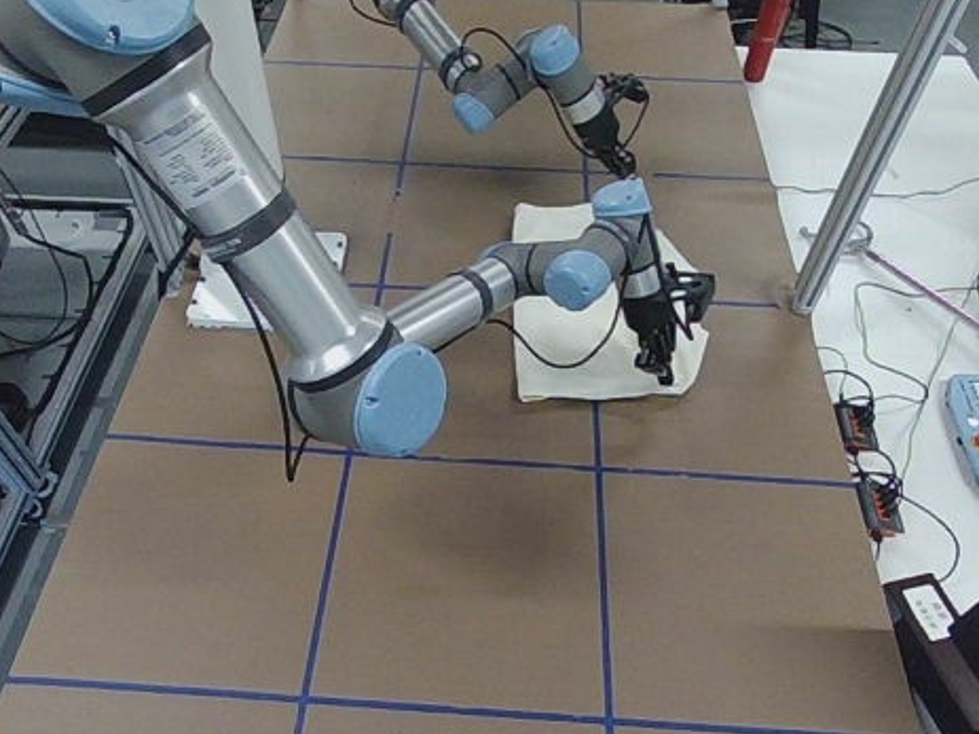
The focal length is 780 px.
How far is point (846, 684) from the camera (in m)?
1.038
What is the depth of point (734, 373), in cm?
136.0
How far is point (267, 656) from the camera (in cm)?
106.0
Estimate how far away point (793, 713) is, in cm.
101.6
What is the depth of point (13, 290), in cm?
256.6
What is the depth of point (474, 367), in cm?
136.6
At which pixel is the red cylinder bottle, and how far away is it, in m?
(772, 20), 1.983 m
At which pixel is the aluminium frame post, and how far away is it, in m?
(935, 24), 1.016 m
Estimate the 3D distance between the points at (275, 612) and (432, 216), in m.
0.924
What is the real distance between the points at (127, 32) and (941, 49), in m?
1.034
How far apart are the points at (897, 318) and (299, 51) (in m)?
1.561
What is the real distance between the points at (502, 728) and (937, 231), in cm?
155.7
